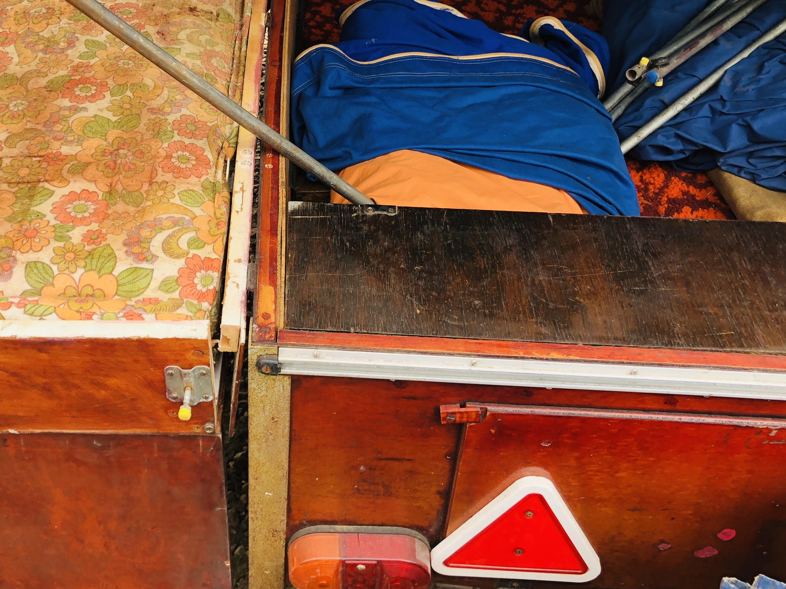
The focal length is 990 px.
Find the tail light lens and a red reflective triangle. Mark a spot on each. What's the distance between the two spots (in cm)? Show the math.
Tail light lens: pixel (359, 562), depth: about 130.8 cm
Red reflective triangle: pixel (522, 542), depth: about 131.0 cm
Gap across the image: about 21.8 cm
Depth gap = 131.0 - 130.8 = 0.2 cm
Total distance = sqrt(gap across the image^2 + depth gap^2) = sqrt(21.8^2 + 0.2^2) = 21.8 cm
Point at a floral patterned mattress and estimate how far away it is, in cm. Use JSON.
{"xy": [56, 95], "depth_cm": 141.9}
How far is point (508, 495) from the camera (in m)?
1.261
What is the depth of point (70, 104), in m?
1.401
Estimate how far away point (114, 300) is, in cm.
113.5
